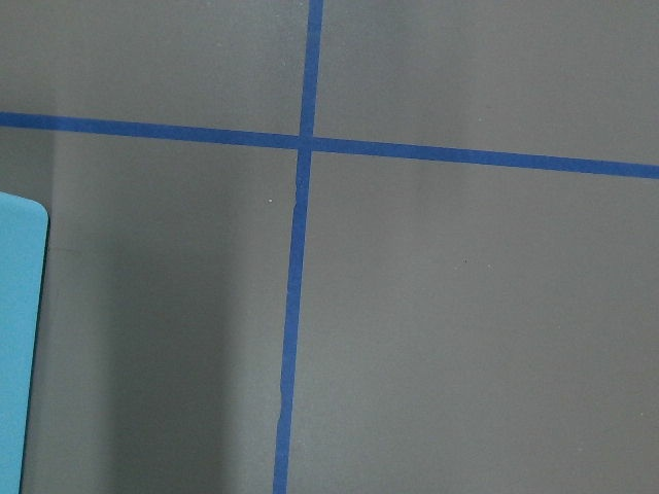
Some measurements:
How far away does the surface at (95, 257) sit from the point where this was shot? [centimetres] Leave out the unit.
34

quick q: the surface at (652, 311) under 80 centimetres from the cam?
yes

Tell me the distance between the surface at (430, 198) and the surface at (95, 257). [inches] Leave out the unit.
10

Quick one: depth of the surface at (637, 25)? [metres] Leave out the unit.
0.36

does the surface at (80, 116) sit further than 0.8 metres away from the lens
no

